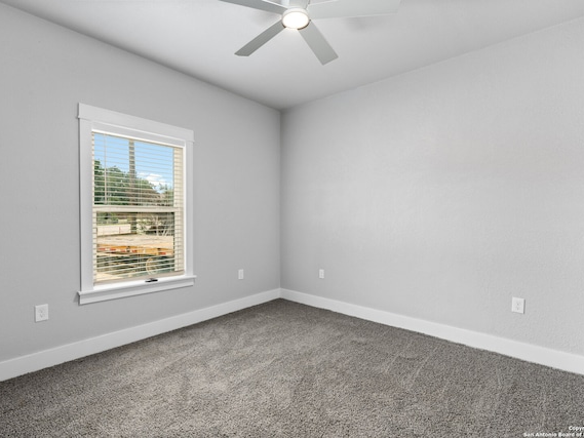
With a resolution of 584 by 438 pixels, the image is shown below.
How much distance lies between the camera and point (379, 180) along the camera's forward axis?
11.3 feet

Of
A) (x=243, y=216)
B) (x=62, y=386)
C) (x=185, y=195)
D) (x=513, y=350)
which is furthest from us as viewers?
(x=243, y=216)

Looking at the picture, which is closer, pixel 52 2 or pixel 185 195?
pixel 52 2

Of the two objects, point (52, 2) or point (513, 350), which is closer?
point (52, 2)

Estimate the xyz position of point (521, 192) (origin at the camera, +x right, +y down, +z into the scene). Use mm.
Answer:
(1891, -220, 2600)

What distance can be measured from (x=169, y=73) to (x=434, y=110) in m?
2.64

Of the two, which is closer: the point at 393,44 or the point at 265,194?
the point at 393,44

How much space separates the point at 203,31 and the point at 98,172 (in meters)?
1.48

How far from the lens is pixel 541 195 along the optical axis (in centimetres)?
252

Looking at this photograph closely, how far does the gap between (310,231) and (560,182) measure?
8.14 ft

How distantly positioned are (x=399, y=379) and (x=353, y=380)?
0.34 meters

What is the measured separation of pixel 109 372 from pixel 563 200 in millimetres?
3674

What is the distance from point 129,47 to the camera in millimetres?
2666

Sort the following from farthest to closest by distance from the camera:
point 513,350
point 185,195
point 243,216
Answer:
point 243,216 > point 185,195 > point 513,350

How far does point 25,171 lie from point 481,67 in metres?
3.80

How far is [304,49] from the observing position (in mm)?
2711

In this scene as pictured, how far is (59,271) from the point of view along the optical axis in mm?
2361

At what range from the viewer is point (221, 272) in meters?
3.60

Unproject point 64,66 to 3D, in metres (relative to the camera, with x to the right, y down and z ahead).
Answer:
(-1.80, -1.20, 2.38)

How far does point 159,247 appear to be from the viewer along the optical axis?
10.2 ft

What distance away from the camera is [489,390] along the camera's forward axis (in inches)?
83.4

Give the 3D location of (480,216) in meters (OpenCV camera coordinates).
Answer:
(1.67, -0.02, 2.79)

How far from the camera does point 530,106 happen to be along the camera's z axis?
2.56 m
